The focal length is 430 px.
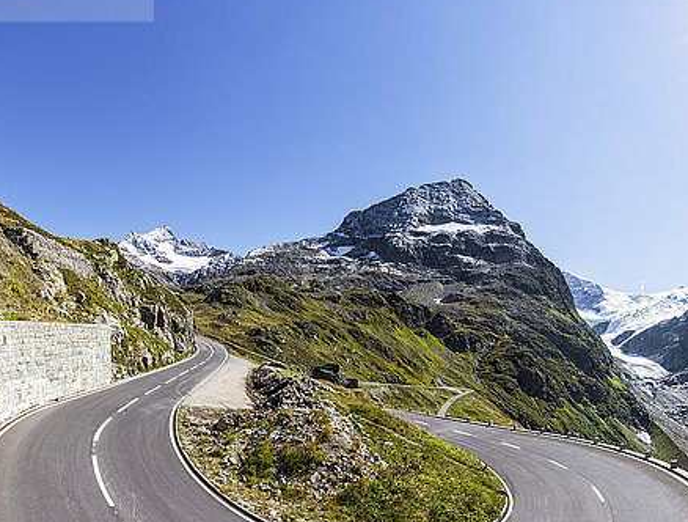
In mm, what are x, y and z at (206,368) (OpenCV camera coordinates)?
(-18612, 15044, 61423)

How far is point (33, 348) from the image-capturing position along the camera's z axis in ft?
103

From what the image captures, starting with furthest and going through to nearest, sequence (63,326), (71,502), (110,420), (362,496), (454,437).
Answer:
1. (454,437)
2. (63,326)
3. (110,420)
4. (362,496)
5. (71,502)

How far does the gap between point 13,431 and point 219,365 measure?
40037 mm

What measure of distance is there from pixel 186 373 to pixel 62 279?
1752 cm

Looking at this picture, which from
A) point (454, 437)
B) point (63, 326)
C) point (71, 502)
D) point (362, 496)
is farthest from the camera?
point (454, 437)

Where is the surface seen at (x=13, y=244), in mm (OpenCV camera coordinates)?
(-35442, -1687, 50493)

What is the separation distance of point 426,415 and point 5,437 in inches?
2043

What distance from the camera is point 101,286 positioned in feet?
198

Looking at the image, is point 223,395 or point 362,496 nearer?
point 362,496

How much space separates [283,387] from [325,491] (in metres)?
15.8

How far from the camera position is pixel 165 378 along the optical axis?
2038 inches

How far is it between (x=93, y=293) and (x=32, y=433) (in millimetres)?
32617

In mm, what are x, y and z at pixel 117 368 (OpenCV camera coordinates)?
(-24480, 11901, 49637)

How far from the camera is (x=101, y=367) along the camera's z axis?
45099 mm

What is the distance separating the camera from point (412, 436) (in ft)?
120

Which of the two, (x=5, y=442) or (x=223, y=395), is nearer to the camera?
(x=5, y=442)

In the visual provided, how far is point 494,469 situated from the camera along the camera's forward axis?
1337 inches

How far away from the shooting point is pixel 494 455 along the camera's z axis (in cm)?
3840

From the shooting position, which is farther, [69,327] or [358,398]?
[358,398]

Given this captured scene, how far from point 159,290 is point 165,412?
171 ft

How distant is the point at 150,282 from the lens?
7946 centimetres

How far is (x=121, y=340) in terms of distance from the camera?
5375 centimetres
